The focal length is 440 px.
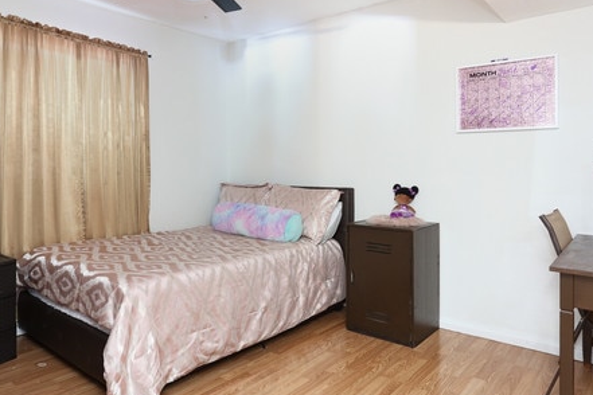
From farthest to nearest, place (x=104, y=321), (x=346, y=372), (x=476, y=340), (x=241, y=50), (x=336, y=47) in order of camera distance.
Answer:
(x=241, y=50) > (x=336, y=47) > (x=476, y=340) > (x=346, y=372) > (x=104, y=321)

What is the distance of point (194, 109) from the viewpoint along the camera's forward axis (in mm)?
4183

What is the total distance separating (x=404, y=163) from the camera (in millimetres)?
3410

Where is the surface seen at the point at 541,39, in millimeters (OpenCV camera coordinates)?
(1567, -1017, 2833)

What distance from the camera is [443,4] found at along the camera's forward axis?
3.16 m

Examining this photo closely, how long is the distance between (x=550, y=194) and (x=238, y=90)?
116 inches

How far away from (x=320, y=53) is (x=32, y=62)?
2.25 metres

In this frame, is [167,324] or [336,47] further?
[336,47]

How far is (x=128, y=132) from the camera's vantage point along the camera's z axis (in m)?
3.57

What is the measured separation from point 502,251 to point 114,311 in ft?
8.12

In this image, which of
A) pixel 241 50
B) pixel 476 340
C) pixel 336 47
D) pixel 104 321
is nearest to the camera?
pixel 104 321

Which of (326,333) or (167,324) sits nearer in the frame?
(167,324)

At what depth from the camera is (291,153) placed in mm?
4069

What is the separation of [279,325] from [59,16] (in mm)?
2760

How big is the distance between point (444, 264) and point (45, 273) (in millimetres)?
2708

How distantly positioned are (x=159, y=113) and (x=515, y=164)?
2898mm

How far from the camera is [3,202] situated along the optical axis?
283cm

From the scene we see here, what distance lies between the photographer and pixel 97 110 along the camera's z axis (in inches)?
132

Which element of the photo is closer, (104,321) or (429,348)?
(104,321)

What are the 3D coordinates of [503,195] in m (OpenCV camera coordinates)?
(1.40, -0.02, 3.02)

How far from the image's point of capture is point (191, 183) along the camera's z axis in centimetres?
420

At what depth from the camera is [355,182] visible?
3670 mm

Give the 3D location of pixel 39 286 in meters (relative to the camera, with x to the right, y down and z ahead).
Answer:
(-1.59, 0.55, 2.65)
